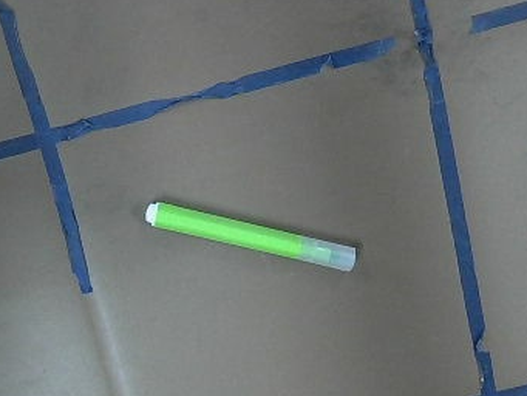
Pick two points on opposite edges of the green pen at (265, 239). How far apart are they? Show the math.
Actual size: about 13.4 cm
Edges: (146, 212), (356, 261)
Apparent size = sqrt((356 - 146)^2 + (261 - 212)^2) = 216 px
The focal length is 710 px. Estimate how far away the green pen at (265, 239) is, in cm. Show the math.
Distance = focal length * actual size / apparent size = 710 * 13.4 / 216 = 44.0 cm
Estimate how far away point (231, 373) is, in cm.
47.3
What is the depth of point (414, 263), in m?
0.457
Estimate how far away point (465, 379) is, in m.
0.472
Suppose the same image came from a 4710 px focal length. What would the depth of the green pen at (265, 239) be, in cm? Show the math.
Distance = focal length * actual size / apparent size = 4710 * 13.4 / 216 = 292.2 cm
